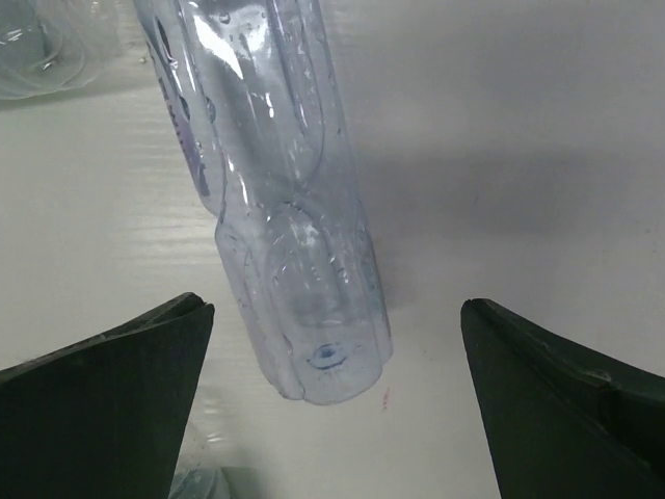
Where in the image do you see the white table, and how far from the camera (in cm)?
(581,125), 17.6 cm

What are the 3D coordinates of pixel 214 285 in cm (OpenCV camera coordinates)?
(-5.6, 1.7, 21.6)

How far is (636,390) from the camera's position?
70 mm

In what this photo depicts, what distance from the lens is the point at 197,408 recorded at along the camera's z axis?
0.247 meters

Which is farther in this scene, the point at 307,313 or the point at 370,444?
the point at 370,444

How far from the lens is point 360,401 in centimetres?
23.8

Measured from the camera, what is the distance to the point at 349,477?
0.853 feet

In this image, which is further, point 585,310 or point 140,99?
point 585,310

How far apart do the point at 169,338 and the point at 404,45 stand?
134 mm

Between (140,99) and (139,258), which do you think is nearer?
(140,99)

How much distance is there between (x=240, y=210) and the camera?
0.516 feet

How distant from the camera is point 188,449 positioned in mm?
259

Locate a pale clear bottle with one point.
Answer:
(290, 230)

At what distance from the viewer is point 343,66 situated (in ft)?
0.571

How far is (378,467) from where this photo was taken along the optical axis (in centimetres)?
25.5

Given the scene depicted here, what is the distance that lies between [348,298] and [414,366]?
0.075 metres

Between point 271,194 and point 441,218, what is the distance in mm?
79

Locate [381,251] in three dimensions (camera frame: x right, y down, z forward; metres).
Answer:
(0.022, 0.001, 0.203)

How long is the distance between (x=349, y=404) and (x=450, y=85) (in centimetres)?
16.5
